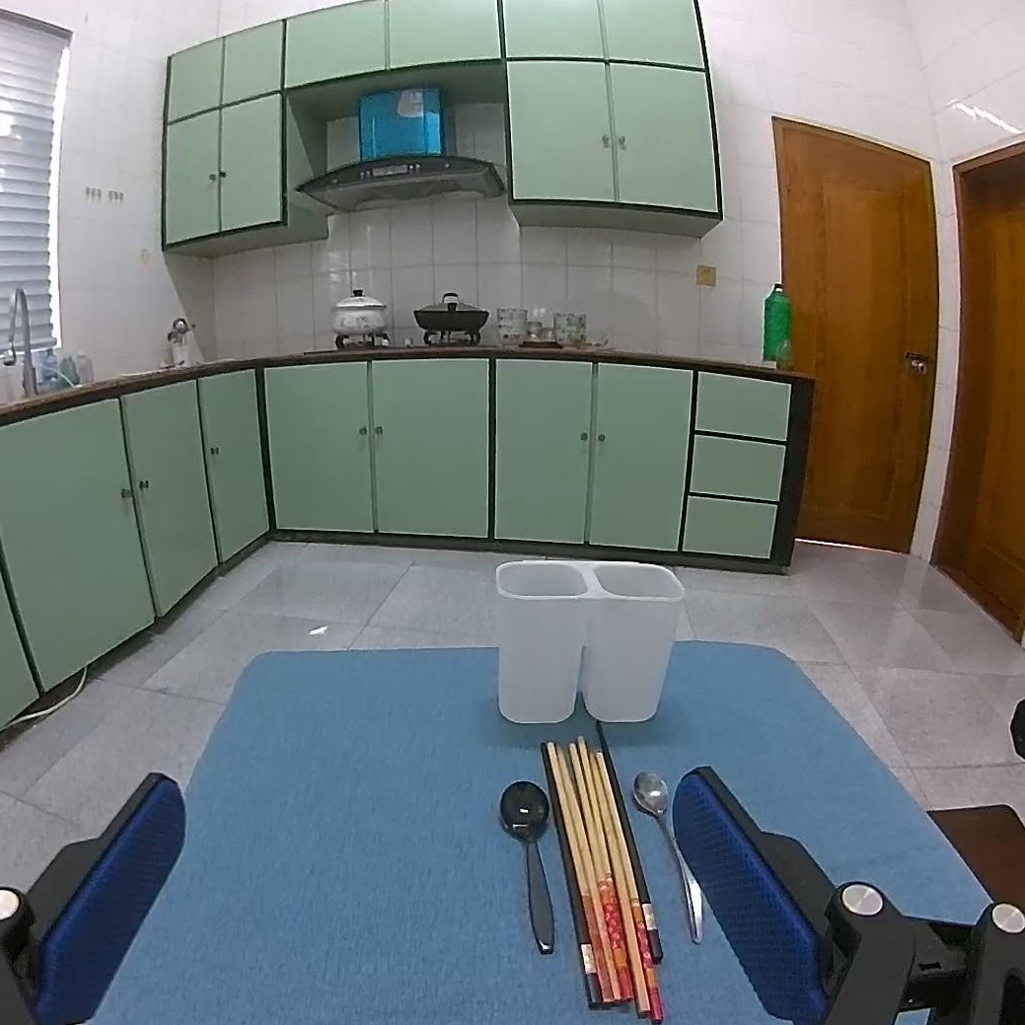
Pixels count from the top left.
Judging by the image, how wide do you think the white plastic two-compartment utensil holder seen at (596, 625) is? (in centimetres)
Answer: Approximately 14.3 centimetres
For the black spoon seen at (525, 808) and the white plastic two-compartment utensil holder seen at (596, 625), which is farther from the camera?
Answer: The white plastic two-compartment utensil holder
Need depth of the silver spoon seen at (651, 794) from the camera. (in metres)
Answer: Approximately 0.409 metres
